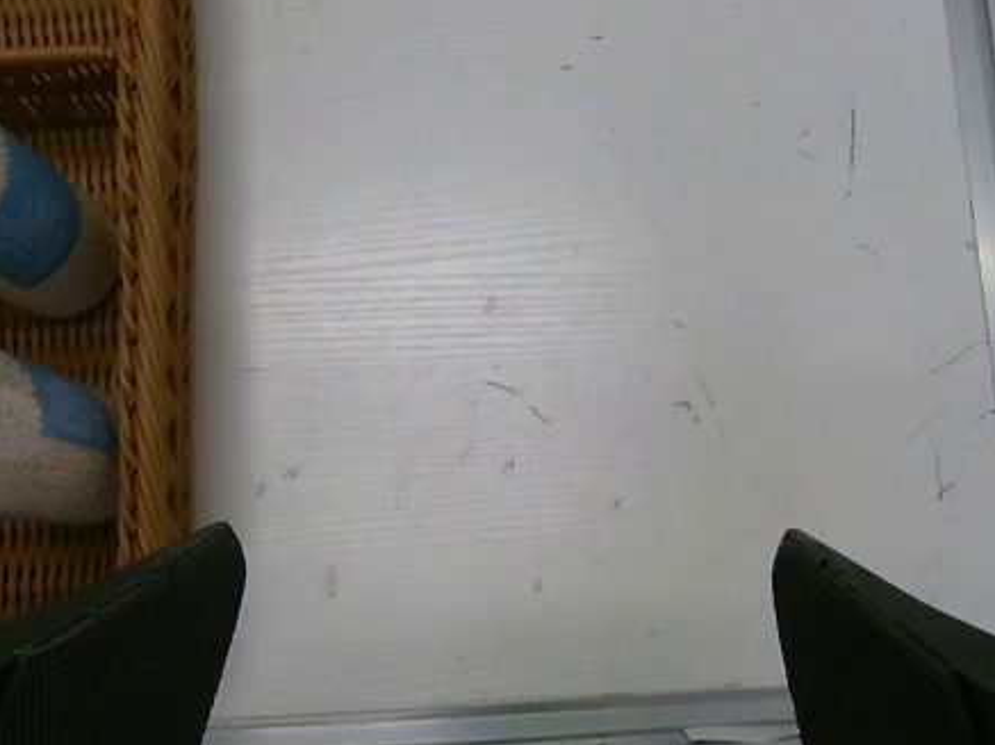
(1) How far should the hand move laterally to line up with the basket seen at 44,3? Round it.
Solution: left by 23 centimetres
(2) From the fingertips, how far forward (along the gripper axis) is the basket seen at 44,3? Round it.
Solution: around 35 centimetres
